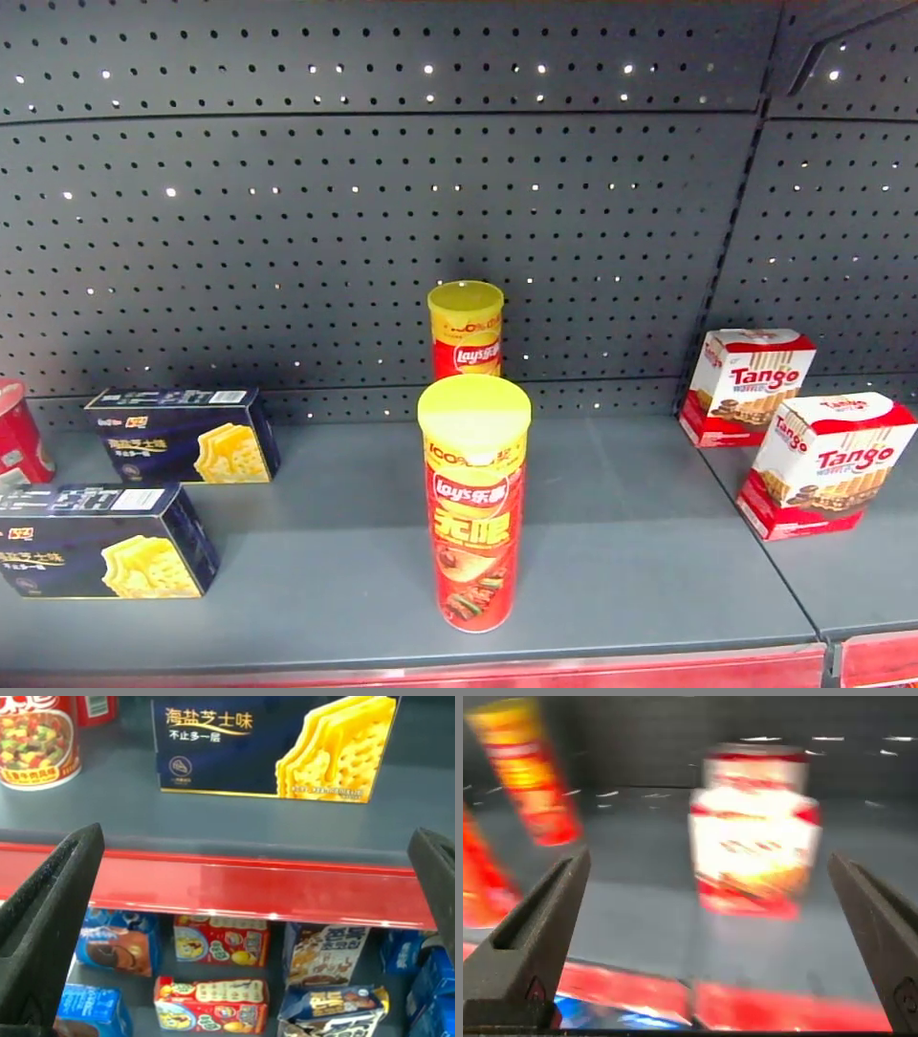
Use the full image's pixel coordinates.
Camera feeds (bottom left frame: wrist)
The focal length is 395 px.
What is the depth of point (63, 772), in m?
0.29
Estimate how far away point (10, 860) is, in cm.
25.2
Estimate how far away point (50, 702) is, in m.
0.26
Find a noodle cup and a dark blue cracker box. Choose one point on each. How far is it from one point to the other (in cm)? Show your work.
Noodle cup: at (13, 712), depth ≈ 25.1 cm
Dark blue cracker box: at (277, 720), depth ≈ 24.7 cm
Gap across the image ≈ 16.8 cm
Depth gap = 25.1 − 24.7 = 0.4 cm
Straight-line distance = √(gap across the image² + depth gap²) = √(16.8² + 0.4²) = 16.8 cm
